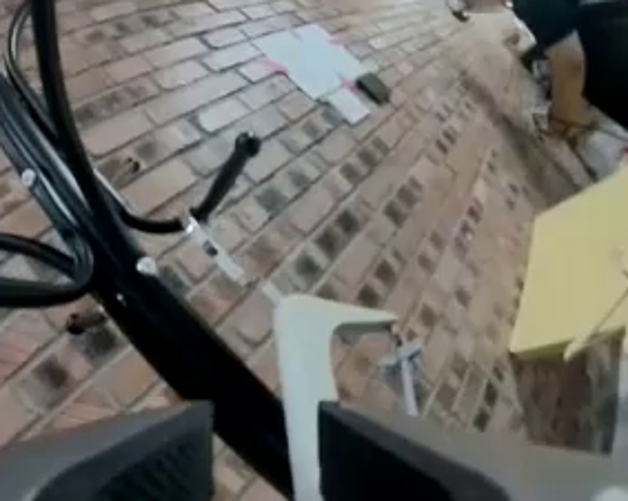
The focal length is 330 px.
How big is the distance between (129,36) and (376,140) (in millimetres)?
573

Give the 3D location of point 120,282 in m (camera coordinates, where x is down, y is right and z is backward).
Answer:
(0.020, -0.115, -0.178)

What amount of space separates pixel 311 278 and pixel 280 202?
5.38 inches

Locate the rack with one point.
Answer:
[76, 220]

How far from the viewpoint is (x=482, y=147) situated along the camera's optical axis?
105.9 centimetres

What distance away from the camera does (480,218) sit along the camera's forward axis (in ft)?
2.855

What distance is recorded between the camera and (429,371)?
0.586 metres

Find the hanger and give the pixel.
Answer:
(305,369)

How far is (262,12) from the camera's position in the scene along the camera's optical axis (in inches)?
29.74

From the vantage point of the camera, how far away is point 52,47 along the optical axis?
0.404ft

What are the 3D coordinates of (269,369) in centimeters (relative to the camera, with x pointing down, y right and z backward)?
(16.3, -5.8, -44.0)

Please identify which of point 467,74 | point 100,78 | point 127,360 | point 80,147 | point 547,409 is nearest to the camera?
point 80,147

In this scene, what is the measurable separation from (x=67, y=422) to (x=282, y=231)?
40.2cm

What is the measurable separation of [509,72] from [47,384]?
240.1 centimetres

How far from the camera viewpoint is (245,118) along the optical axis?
0.584 meters

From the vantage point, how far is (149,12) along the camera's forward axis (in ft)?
1.860

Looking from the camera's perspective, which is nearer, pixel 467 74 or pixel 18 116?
pixel 18 116

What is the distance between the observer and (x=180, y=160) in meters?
0.485

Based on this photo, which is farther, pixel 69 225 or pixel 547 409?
pixel 547 409
